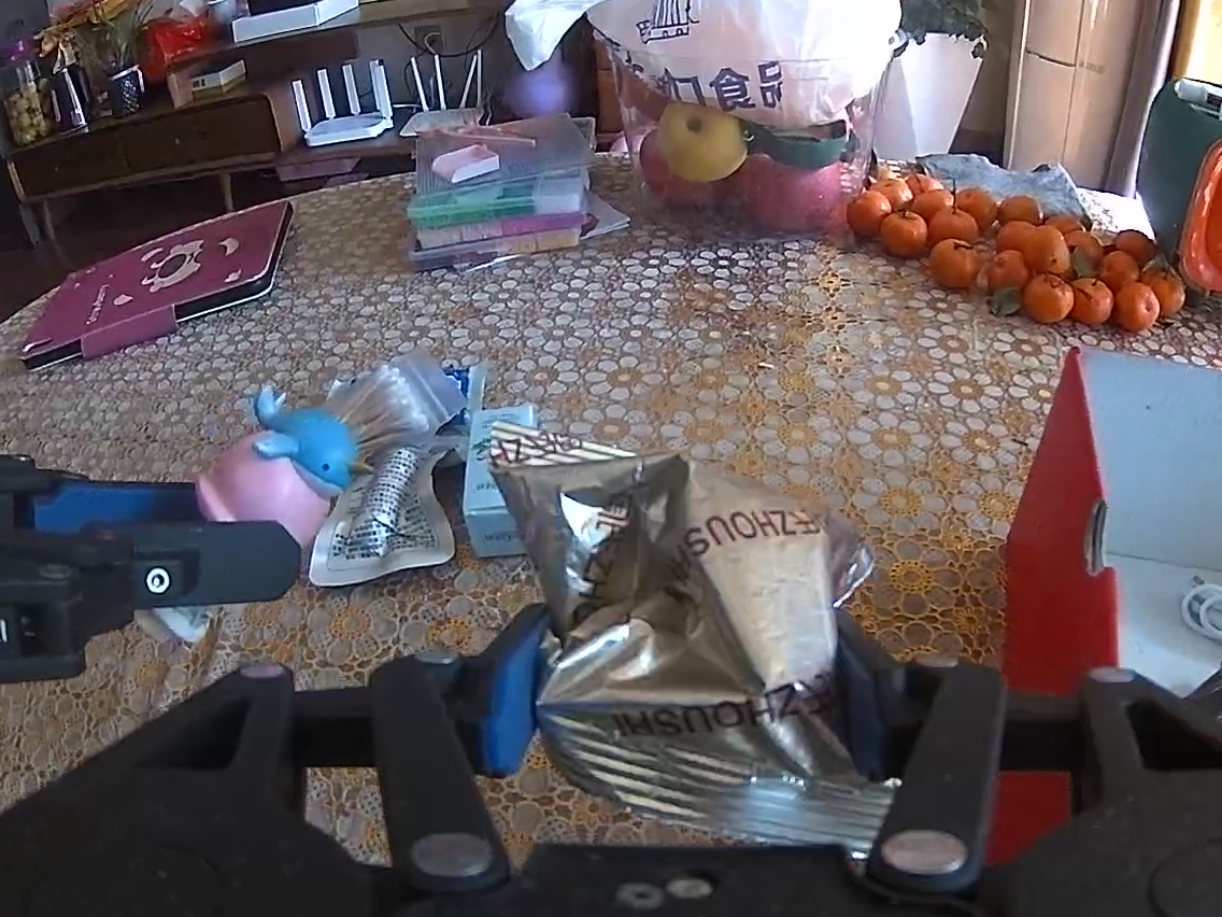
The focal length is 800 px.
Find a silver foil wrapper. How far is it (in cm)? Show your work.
Position in the image: (694, 587)
Opposite edges: (656, 814), (719, 471)
Size in pixels = sqrt((719 - 656)**2 + (814 - 471)**2) = 349 px
Actual size ~ 5.6 cm
Depth = focal length * actual size / size in pixels = 800 * 5.6 / 349 = 12.8 cm
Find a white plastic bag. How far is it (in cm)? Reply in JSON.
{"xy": [771, 18], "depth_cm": 46.1}
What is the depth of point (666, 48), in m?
0.482
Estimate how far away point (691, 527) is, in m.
0.124
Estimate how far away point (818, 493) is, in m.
0.382
